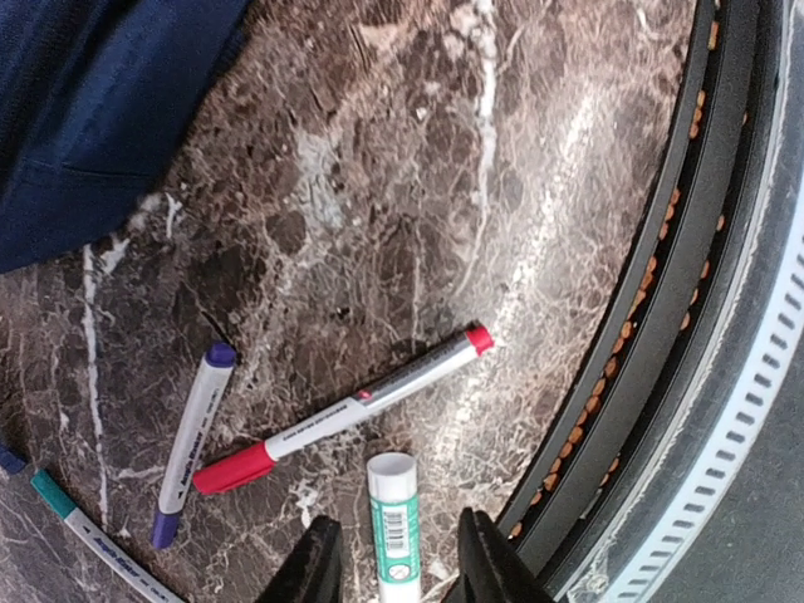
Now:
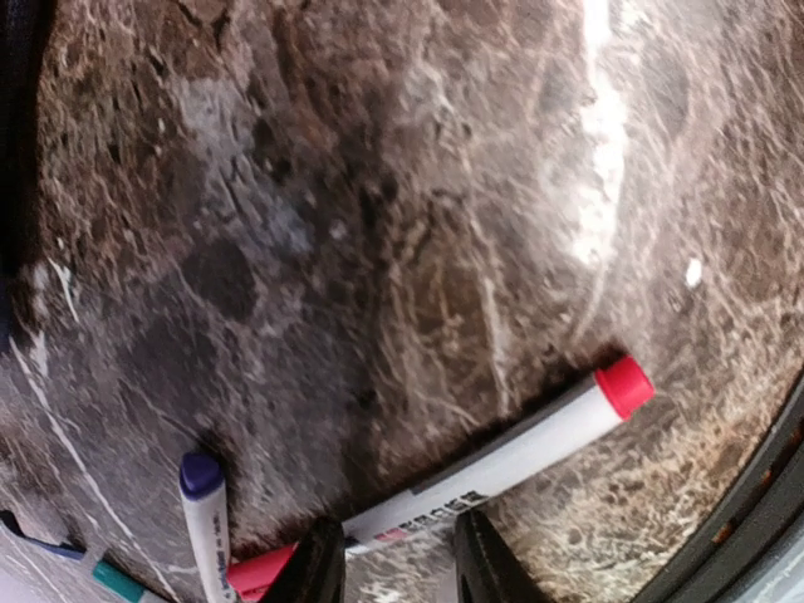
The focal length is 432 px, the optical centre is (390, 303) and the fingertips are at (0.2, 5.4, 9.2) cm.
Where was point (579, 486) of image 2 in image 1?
[451, 398]
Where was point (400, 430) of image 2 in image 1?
[356, 336]
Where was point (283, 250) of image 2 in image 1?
[326, 224]
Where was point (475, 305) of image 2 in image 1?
[410, 270]
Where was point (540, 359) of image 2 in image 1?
[436, 305]
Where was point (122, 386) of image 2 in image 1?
[181, 287]
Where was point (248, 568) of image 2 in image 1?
[209, 467]
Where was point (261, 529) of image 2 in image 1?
[234, 417]
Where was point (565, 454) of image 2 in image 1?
[445, 373]
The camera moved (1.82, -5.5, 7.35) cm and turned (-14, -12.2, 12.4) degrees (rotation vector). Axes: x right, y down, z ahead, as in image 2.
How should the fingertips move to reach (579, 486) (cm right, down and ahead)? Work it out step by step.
Match in image 1: (451, 398)
Lens distortion: too large to triangulate
Depth ≈ 8.8 cm
Right of the camera ≈ 4.4 cm
Down from the camera ≈ 4.3 cm
Offset = (right, down, depth) - fingertips = (4.4, 4.3, 8.8) - (0.2, 5.4, 9.2) = (4.2, -1.1, -0.4) cm
Between the fingers? maybe
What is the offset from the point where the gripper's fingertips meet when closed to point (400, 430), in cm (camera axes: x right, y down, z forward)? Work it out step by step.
Match in image 1: (356, 336)
Lens distortion: small
With the camera's turn undone = (356, 336) rotated by (14, 12.2, -12.4) degrees = (445, 227)
Parallax in y = 227 - 430 = -203 px
Pixels from centre = 227 - 303 = -76 px
Depth = (focal length * move down - pixels from centre * move ahead) / parallax = (432 * (-5.5) - (-76) * 7.35) / (-203) = (-2376 - (-558.6)) / (-203) = -1817.4 / (-203) = 9.0 cm
Right of the camera = (x - centre x) * depth / focal length = (400 - 390) * 9.0 / 432 = 0.2 cm
Down from the camera = (y - centre y) * depth / focal length = (430 - 303) * 9.0 / 432 = 2.6 cm
Offset = (right, down, depth) - fingertips = (0.2, 2.6, 9.0) - (0.2, 5.4, 9.2) = (0.0, -2.8, -0.2) cm
Between the fingers? no
